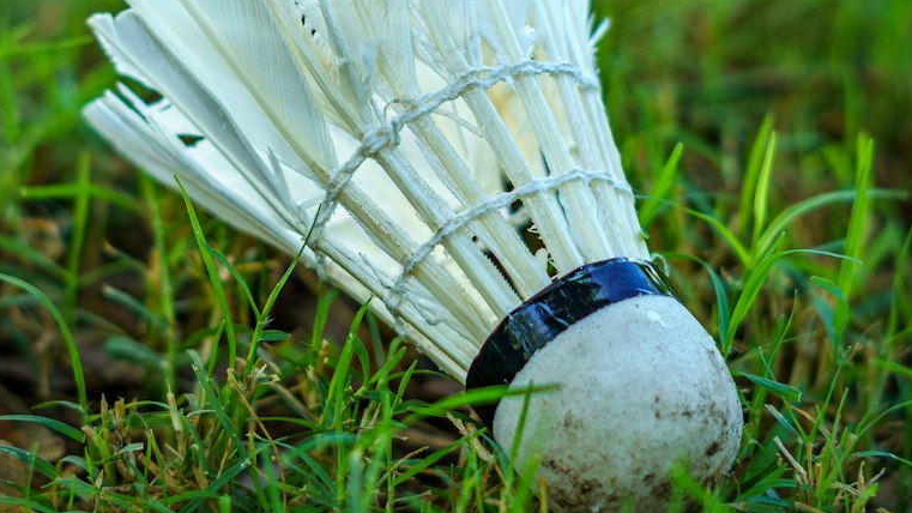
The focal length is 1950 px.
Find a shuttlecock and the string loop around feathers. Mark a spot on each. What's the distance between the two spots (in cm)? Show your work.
Shuttlecock: pixel (421, 115), depth ≈ 20.4 cm
String loop around feathers: pixel (428, 108), depth ≈ 20.4 cm
Gap in the image plane ≈ 0.1 cm
Depth gap = 20.4 − 20.4 = 0.0 cm
Distance = √(gap in the image plane² + depth gap²) = √(0.1² + 0.0²) = 0.1 cm
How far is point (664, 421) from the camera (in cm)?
19.0
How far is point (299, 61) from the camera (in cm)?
20.9
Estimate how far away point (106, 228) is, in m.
0.269
